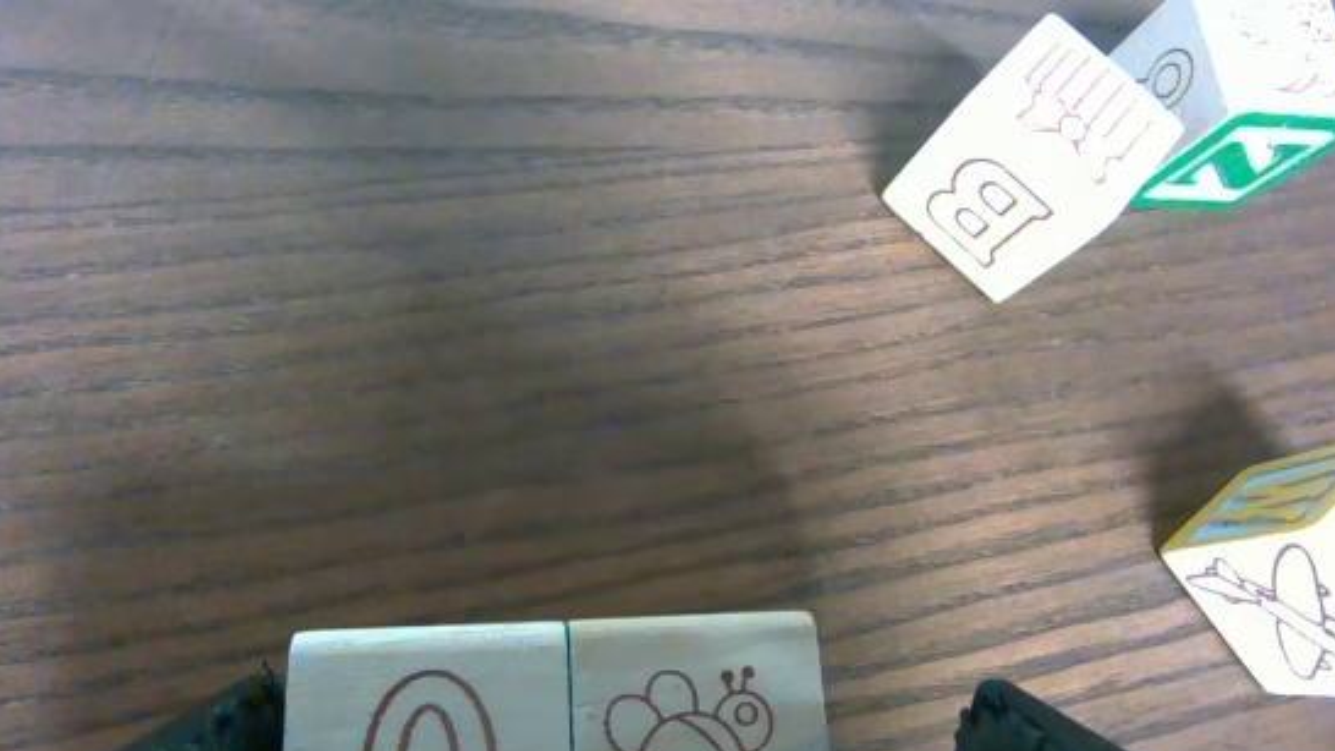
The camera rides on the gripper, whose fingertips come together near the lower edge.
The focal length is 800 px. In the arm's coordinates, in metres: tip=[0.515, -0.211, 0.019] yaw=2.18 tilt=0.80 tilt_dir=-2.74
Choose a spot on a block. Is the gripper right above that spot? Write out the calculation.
Block: at (1287, 554)
Where the gripper would land: (618, 722)
Gap right in the image ≈ 0.105 m
Gap up in the image ≈ 0.025 m
Image right, in the arm's axes = (cos(yaw), sin(yaw)) = (cos(2.18), sin(2.18)) = (-0.572, 0.820)
Image up, in the arm's axes = (-sin(yaw), cos(yaw)) = (-0.820, -0.572)
Move = gap right × image right + gap up × image up = 0.105 × (-0.572, 0.820) + 0.025 × (-0.820, -0.572) = (-0.081, 0.072) m
New position = tip + move = (0.515, -0.211) + (-0.081, 0.072) = (0.434, -0.139) m
Distance to move = √((-0.081)² + 0.072²) = 0.108 m
Lined up (within 0.02 m)? 0.108 ≥ 0.02, so no
